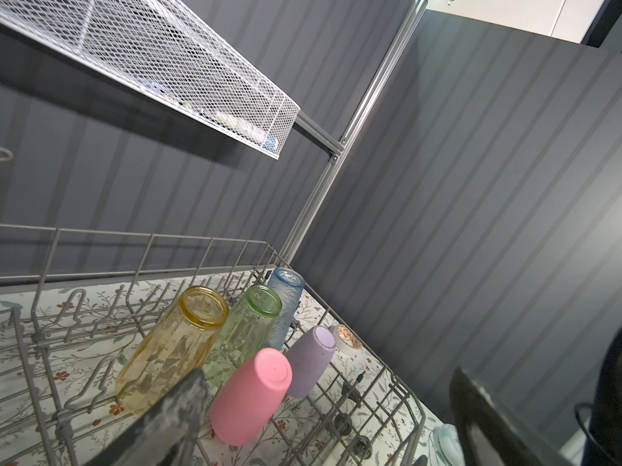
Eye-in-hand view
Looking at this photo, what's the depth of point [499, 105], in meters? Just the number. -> 0.671
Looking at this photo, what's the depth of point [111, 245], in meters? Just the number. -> 0.539
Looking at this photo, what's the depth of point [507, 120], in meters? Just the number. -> 0.660
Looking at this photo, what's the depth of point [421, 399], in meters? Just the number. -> 0.752
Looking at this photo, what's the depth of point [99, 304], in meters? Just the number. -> 0.480
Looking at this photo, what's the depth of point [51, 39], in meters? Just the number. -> 0.257
